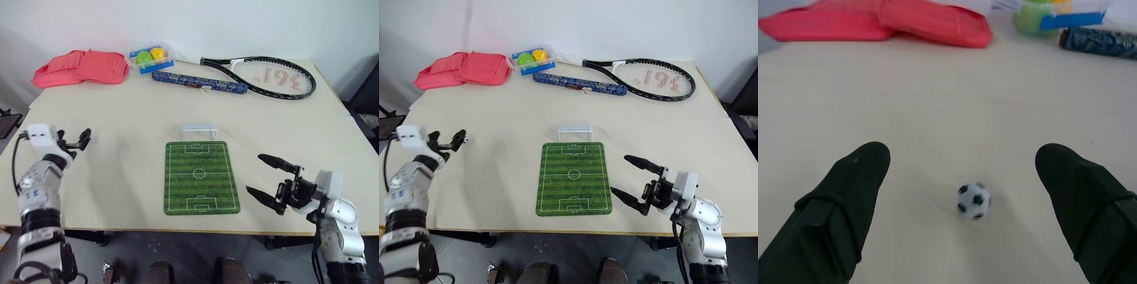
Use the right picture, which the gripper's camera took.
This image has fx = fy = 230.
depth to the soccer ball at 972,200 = 14.6 centimeters
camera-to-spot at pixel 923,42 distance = 42.5 centimeters
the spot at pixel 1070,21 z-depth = 42.9 centimeters
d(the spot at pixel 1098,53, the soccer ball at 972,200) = 41.5 centimeters
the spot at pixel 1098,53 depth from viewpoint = 41.1 centimeters
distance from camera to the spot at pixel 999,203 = 15.8 centimeters
